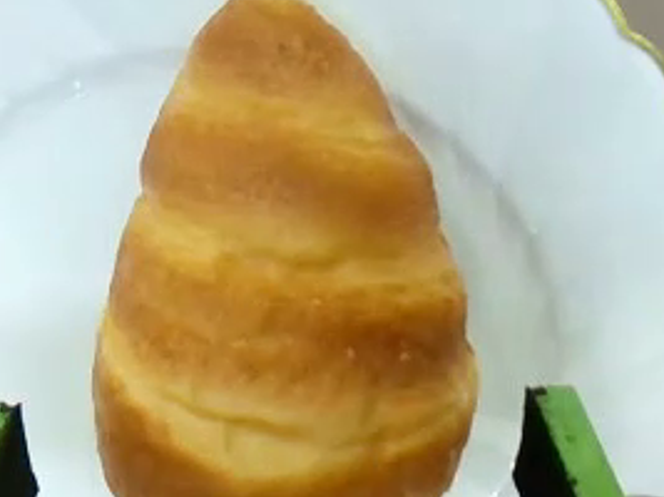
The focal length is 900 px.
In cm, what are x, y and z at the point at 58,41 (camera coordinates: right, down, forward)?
(-5.0, -3.8, 15.5)

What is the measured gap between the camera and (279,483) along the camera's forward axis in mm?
140

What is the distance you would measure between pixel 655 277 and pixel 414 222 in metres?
0.055

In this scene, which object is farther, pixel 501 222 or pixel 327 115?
pixel 501 222

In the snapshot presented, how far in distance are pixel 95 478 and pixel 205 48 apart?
0.104m

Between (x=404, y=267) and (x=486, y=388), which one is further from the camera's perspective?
(x=486, y=388)

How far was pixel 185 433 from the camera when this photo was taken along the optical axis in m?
0.140

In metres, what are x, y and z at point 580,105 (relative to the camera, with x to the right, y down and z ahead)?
(0.045, -0.025, 0.157)

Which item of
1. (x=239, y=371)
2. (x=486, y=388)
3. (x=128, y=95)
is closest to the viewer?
(x=239, y=371)

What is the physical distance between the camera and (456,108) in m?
0.158

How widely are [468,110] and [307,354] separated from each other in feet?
0.178

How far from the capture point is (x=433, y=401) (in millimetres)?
149

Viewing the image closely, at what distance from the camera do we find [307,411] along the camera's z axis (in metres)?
0.138

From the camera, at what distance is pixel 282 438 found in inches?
5.48

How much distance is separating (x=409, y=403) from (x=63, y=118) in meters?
0.082

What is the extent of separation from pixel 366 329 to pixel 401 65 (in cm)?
4.8

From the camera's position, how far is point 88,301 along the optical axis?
176 mm

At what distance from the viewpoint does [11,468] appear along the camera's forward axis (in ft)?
0.407

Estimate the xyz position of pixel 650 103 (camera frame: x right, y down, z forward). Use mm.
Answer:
(58, -25, 156)

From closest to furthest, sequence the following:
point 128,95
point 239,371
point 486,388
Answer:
point 239,371, point 128,95, point 486,388

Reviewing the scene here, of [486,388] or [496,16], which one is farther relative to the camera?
[486,388]

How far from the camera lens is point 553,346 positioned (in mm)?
175

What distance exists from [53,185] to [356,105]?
0.207 ft
